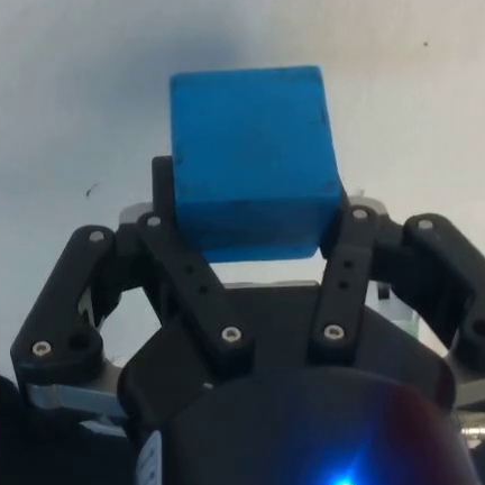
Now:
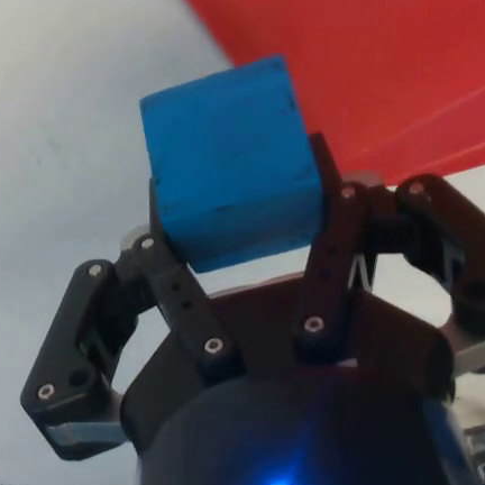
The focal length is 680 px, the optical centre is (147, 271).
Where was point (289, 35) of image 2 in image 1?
out of view
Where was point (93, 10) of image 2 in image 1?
out of view
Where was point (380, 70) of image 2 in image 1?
out of view
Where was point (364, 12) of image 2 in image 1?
out of view
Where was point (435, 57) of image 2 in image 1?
out of view
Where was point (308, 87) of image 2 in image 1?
out of view
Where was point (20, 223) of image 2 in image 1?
out of view
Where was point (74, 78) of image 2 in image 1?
out of view
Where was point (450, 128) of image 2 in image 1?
out of view
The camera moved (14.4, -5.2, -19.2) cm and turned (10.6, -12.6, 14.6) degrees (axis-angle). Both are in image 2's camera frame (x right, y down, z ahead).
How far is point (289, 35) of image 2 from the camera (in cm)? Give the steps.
Match in image 1: out of view, so can't triangulate
Depth by eye ≈ 35.3 cm
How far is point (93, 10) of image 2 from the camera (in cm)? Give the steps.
Match in image 1: out of view, so can't triangulate
Depth by eye ≈ 33.5 cm
